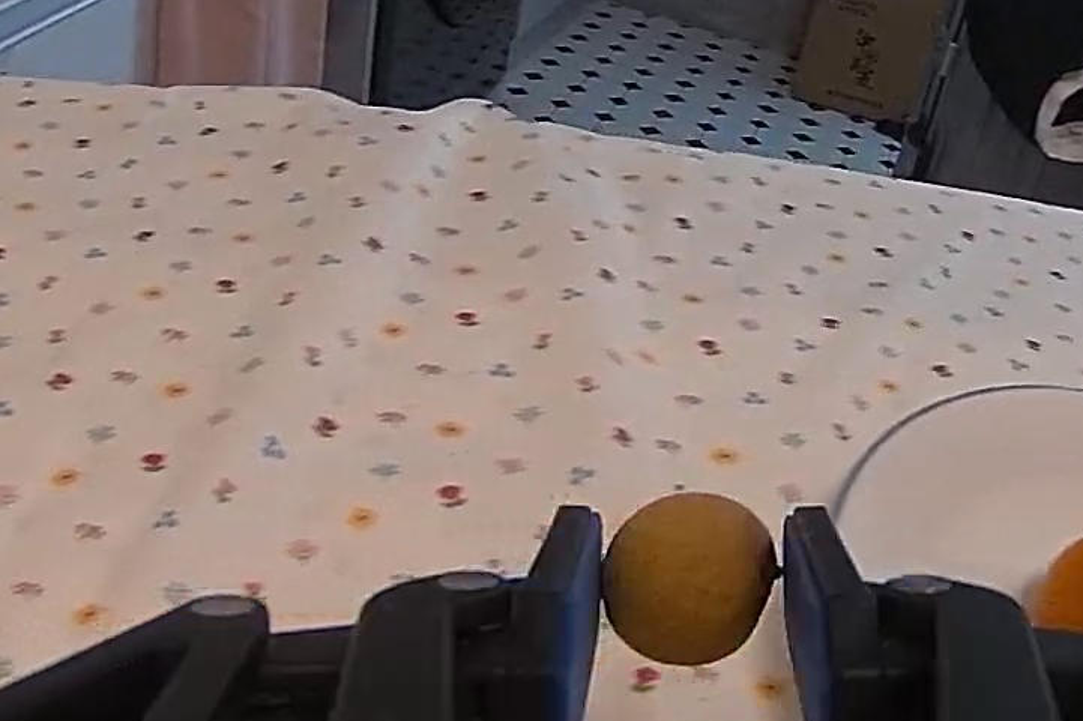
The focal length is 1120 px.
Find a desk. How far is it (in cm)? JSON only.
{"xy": [260, 289], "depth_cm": 35.0}
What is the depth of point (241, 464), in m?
0.278
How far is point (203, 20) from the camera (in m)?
1.113
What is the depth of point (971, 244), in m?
0.499
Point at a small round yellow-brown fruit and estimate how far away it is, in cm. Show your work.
Pixel: (688, 582)
Opposite edges: (681, 666), (697, 492)
Size in pixels = sqrt((697 - 681)^2 + (666 - 492)^2) = 175 px
True size ≈ 2.3 cm
Distance from the camera = focal length * true size / size in pixels = 1120 * 2.3 / 175 = 14.7 cm
